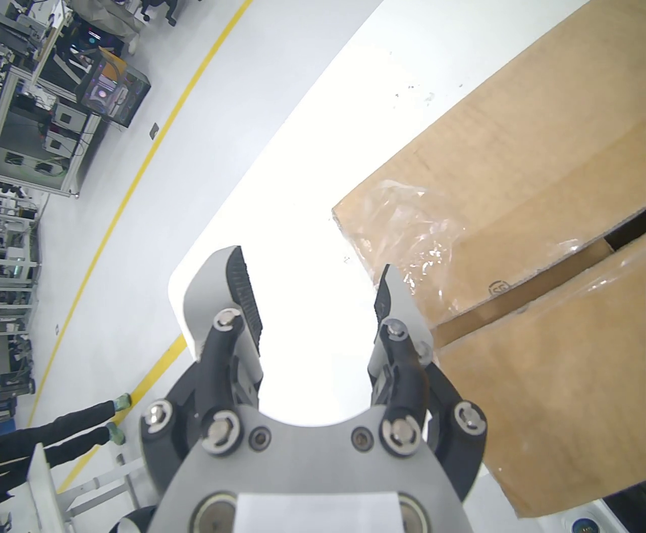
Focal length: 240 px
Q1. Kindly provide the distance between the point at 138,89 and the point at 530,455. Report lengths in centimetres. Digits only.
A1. 307.1

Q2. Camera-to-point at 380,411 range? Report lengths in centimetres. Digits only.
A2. 6.2

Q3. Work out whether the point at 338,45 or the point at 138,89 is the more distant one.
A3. point at 138,89

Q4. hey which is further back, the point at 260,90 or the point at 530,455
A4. point at 260,90

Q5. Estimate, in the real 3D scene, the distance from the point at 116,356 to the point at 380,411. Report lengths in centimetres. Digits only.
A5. 255.7

